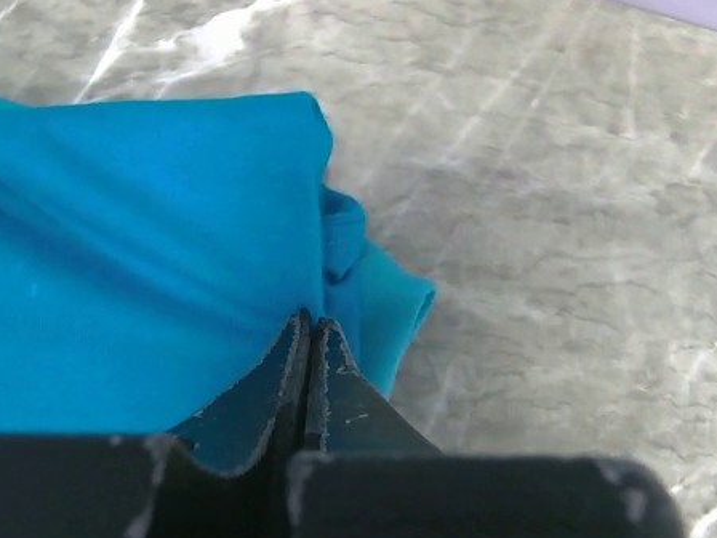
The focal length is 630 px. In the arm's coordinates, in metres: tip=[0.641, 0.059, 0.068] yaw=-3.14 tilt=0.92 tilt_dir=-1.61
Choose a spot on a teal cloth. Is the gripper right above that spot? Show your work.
Teal cloth: at (50, 268)
Spot straight below the gripper: (315, 319)
Error right in the image ≈ -0.076 m
Error up in the image ≈ 0.014 m
Image right, in the arm's axes = (cos(yaw), sin(yaw)) = (cos(-3.14), sin(-3.14)) = (-1.000, -0.002)
Image up, in the arm's axes = (-sin(yaw), cos(yaw)) = (0.002, -1.000)
Move = error right · image right + error up · image up = -0.076 · (-1.000, -0.002) + 0.014 · (0.002, -1.000) = (0.076, -0.014) m
New position = tip + move = (0.641, 0.059) + (0.076, -0.014) = (0.717, 0.045) m
Length of the move = √(0.076² + (-0.014)²) = 0.077 m
Lined up (within 0.02 m)? 0.077 ≥ 0.02, so no
